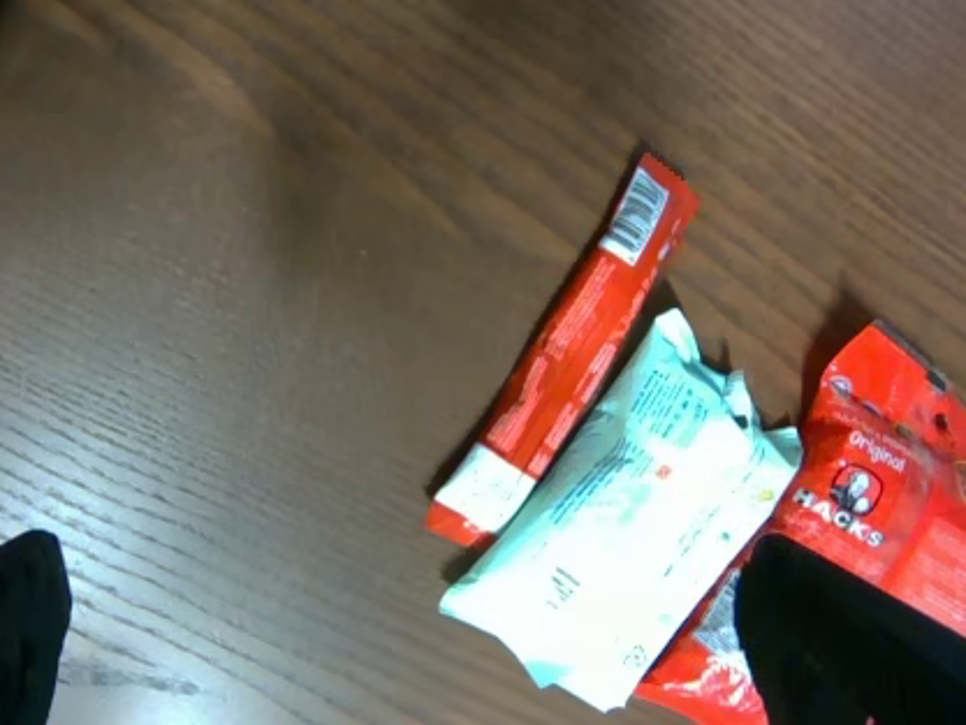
Query: Teleop here, how wide is the red snack pouch at pixel [568, 357] so I can set the jaws? Roughly is fine. Tell me briefly.
Result: Probably around 1 inch.
Query: I need the length of the red snack pouch at pixel [568, 357]. Roughly is fine. Tell me briefly.
Result: Estimated 6 inches.
